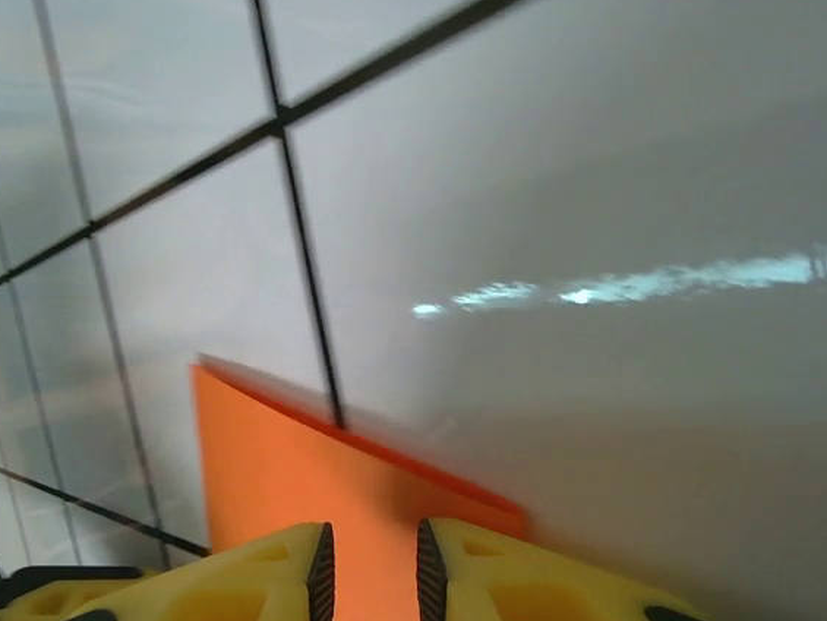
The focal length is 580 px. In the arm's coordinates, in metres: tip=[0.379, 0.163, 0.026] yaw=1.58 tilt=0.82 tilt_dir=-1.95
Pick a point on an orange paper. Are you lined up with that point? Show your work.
Orange paper: pixel (281, 469)
Where the gripper would land, going straight down: (421, 524)
Error right in the picture ≈ -0.040 m
Error up in the picture ≈ -0.001 m
Picture right, in the arm's axes = (cos(yaw), sin(yaw)) = (cos(1.58), sin(1.58)) = (-0.009, 1.000)
Picture up, in the arm's axes = (-sin(yaw), cos(yaw)) = (-1.000, -0.009)
Move = error right × picture right + error up × picture up = -0.040 × (-0.009, 1.000) + (-0.001) × (-1.000, -0.009) = (0.001, -0.040) m
Target = tip + move = (0.379, 0.163) + (0.001, -0.040) = (0.380, 0.123) m
Length of the move = √(0.001² + (-0.040)²) = 0.040 m
Lined up (within 0.02 m)? 0.040 ≥ 0.02, so no
